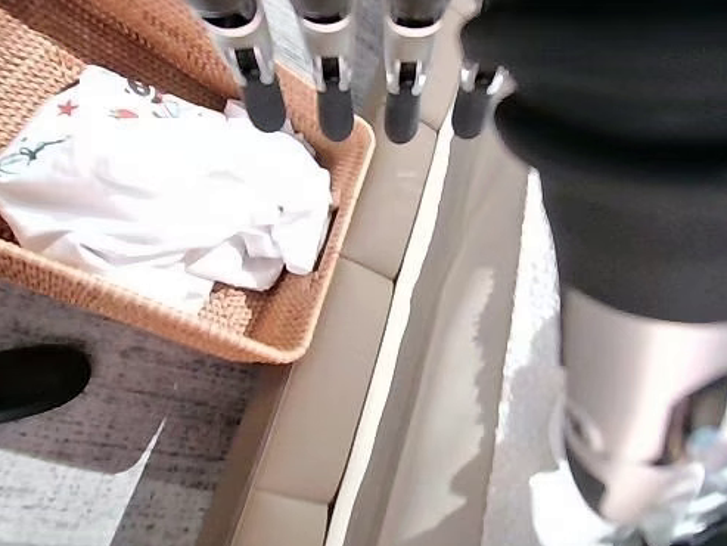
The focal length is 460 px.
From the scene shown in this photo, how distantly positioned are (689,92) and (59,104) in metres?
0.49

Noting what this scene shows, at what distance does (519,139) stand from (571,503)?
0.32m

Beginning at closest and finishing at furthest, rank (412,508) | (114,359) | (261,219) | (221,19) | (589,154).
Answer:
(589,154)
(221,19)
(412,508)
(261,219)
(114,359)

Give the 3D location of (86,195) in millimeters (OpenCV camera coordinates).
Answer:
(-214, -60, 365)

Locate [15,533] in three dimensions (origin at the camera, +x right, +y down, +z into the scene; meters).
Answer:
(-0.350, 0.263, 0.473)

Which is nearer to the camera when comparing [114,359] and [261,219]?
[261,219]

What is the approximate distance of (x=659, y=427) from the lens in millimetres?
84

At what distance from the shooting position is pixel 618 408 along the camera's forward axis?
0.281 feet

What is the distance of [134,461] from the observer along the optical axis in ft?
1.76

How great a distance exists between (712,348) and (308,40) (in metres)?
0.13

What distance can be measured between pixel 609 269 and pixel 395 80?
0.11 m

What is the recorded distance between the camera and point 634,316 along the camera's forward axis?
0.07 metres

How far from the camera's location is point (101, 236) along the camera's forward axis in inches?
14.58

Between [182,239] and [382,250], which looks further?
[382,250]

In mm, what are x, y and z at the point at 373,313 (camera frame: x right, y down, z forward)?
(11, 41, 465)

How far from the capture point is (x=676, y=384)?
0.249 ft

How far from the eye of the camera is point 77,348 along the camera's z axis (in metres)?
0.53

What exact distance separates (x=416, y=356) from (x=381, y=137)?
263mm

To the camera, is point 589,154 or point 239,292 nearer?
point 589,154

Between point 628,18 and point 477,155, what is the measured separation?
524mm

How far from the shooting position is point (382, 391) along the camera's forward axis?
0.44 metres

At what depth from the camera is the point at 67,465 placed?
1.655ft

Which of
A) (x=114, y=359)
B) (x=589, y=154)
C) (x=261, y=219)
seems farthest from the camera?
(x=114, y=359)
